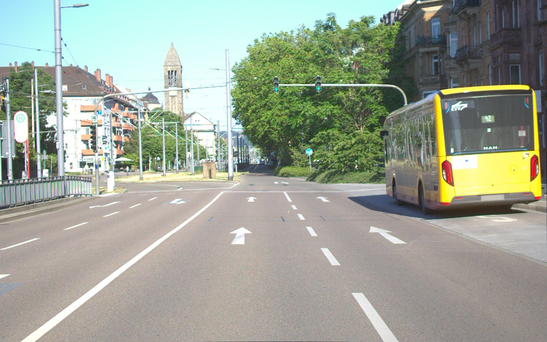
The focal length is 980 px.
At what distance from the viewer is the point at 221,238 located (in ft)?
64.5

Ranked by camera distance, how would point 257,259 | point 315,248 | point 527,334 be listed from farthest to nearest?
point 315,248 > point 257,259 > point 527,334

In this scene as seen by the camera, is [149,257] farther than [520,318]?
Yes

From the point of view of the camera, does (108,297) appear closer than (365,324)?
No

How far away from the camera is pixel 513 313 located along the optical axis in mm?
9608

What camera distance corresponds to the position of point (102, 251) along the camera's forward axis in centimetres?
1710

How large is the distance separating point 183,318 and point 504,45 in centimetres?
5166

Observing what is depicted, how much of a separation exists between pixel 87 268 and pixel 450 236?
8.15m

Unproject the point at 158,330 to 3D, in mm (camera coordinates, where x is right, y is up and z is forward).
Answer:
(-1023, -1466, 8850)

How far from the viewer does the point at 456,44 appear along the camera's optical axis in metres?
76.7

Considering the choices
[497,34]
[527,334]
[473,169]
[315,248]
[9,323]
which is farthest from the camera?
[497,34]

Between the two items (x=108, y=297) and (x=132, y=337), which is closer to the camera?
(x=132, y=337)

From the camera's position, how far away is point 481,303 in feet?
33.8

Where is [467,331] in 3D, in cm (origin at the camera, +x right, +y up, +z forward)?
(175, -146, 872)

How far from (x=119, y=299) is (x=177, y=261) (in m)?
4.16

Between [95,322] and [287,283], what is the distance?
3377mm

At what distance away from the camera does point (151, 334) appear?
868cm

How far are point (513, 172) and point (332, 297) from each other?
14.2 metres

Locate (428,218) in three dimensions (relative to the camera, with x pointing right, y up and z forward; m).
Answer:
(4.18, -1.34, 26.09)

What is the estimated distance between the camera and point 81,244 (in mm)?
19305

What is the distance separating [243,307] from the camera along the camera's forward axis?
10.2 m

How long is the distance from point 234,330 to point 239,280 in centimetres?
360

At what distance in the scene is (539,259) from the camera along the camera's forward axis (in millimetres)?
14735
